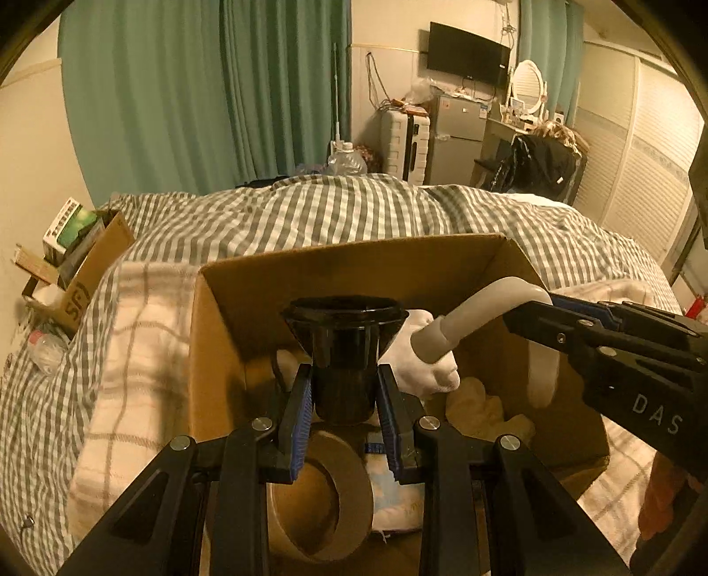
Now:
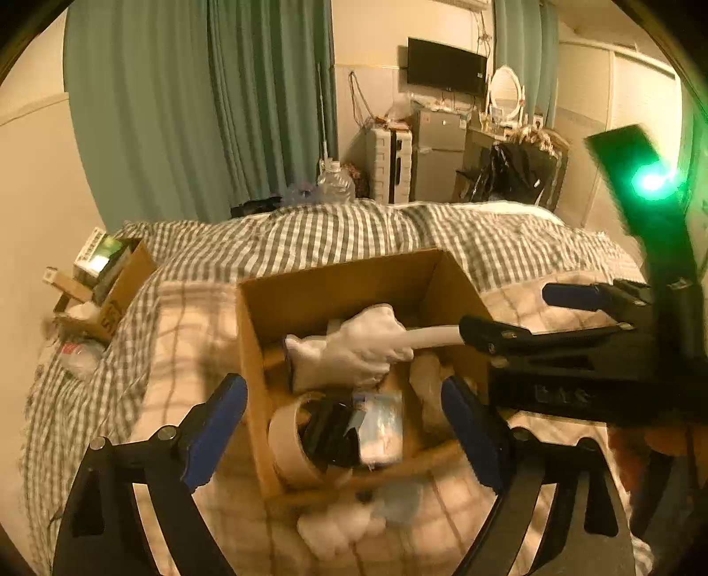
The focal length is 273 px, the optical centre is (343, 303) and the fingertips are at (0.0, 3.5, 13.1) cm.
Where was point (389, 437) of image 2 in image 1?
[414, 500]
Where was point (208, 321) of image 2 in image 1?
[174, 317]
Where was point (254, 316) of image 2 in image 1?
[229, 314]
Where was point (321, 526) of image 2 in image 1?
out of view
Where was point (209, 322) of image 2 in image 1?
[176, 318]
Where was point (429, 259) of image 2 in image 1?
[484, 248]
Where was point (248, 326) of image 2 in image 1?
[217, 328]
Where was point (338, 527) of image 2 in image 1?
out of view
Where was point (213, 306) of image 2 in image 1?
[182, 296]
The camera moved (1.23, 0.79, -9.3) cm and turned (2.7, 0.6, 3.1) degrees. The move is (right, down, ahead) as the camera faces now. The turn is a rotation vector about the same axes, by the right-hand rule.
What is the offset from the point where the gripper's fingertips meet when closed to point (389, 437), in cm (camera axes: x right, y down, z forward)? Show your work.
Match in image 1: (414, 500)
Lens distortion: too large to triangulate
Depth by eye ≈ 23.2 cm
Right of the camera ≈ 4.3 cm
Down from the camera ≈ 12.7 cm
From the fingertips = (right, down, depth) - fingertips = (4.3, 12.7, 23.2) - (0.0, 3.5, 13.1) = (4.3, 9.2, 10.1) cm
Between the fingers? no
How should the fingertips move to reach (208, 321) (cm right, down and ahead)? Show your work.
Match in image 1: (174, 317)
Lens distortion: too large to triangulate
Depth by eye ≈ 29.0 cm
Right of the camera ≈ -15.8 cm
Down from the camera ≈ 2.1 cm
From the fingertips = (right, down, depth) - fingertips = (-15.8, 2.1, 29.0) - (0.0, 3.5, 13.1) = (-15.8, -1.4, 15.9) cm
Between the fingers? no
